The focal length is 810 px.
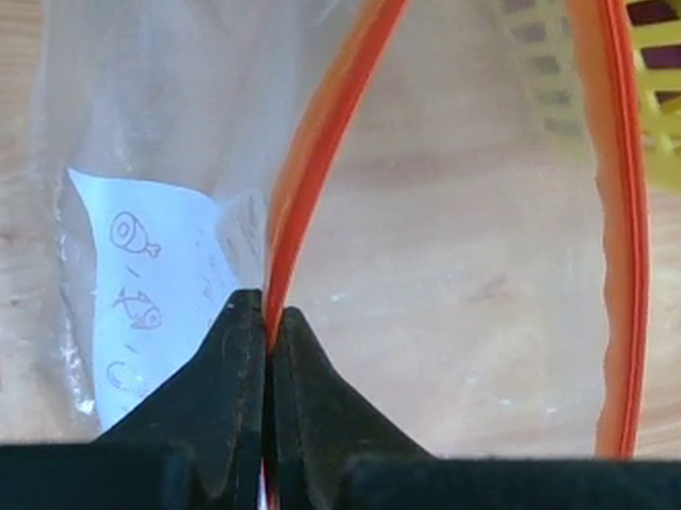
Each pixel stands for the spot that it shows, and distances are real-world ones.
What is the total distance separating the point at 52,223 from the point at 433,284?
179 mm

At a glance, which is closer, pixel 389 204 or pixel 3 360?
pixel 3 360

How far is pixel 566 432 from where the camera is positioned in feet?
1.37

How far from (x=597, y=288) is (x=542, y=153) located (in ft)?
0.24

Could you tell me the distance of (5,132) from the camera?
0.33m

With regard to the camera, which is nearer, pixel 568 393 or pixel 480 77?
pixel 480 77

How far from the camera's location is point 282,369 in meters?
0.11

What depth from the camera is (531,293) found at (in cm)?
40.4

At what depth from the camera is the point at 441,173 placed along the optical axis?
0.39 meters

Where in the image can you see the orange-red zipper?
[367,50]

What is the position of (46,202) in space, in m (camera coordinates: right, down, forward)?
(-0.129, -0.023, 0.342)

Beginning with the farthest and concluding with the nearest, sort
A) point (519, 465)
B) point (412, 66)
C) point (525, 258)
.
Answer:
point (525, 258) > point (412, 66) > point (519, 465)

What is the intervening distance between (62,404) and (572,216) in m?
0.26

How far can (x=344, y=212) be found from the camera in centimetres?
37.6

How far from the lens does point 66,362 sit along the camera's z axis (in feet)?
1.16

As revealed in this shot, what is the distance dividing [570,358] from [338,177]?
0.493 ft

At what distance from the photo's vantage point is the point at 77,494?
0.109 feet

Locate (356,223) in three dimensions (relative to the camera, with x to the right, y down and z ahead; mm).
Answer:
(7, -15, 378)
